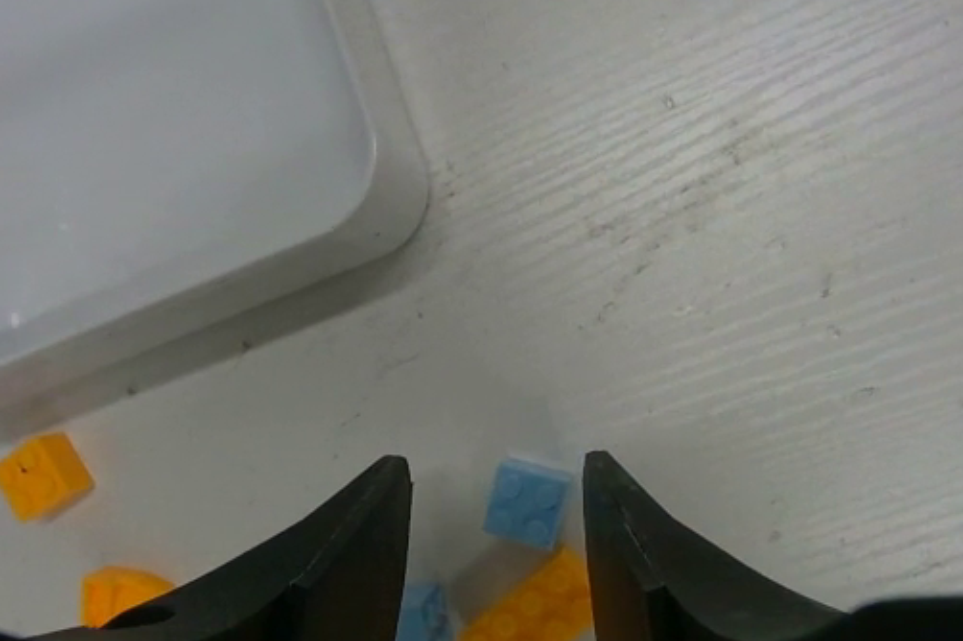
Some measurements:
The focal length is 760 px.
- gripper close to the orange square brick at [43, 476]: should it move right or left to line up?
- left
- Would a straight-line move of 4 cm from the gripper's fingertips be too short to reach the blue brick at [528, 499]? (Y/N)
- N
